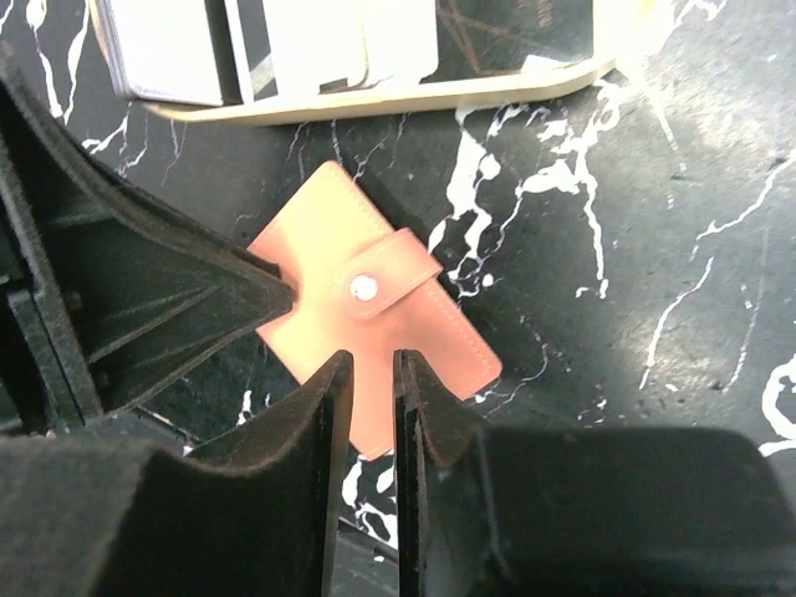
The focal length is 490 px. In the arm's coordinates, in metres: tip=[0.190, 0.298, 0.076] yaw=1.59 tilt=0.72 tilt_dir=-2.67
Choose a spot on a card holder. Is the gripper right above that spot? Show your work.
Card holder: at (371, 299)
Going straight down, the gripper lands at: (415, 321)
Offset right in the picture ≈ -0.015 m
Offset up in the picture ≈ 0.009 m
Picture right, in the arm's axes = (cos(yaw), sin(yaw)) = (cos(1.59), sin(1.59)) = (-0.019, 1.000)
Picture up, in the arm's axes = (-sin(yaw), cos(yaw)) = (-1.000, -0.019)
Move = offset right × picture right + offset up × picture up = -0.015 × (-0.019, 1.000) + 0.009 × (-1.000, -0.019) = (-0.009, -0.015) m
Goal = tip + move = (0.190, 0.298) + (-0.009, -0.015) = (0.181, 0.283) m
Length of the move = √((-0.009)² + (-0.015)²) = 0.017 m
Lined up (within 0.02 m)? 0.017 < 0.02, so yes
